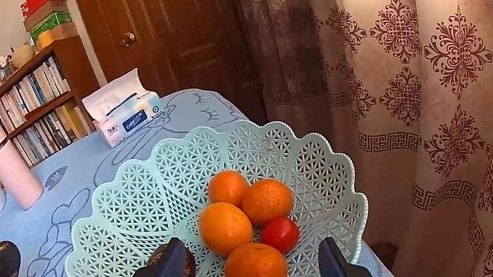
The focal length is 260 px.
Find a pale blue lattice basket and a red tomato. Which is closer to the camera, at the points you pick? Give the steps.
Pale blue lattice basket: pixel (154, 200), depth ≈ 23.5 cm
Red tomato: pixel (279, 232), depth ≈ 17.4 cm
Depths: 17.4 < 23.5
Closer: red tomato
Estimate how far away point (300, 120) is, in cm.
93.6
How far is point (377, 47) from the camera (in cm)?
45.3
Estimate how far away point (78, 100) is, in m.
0.979
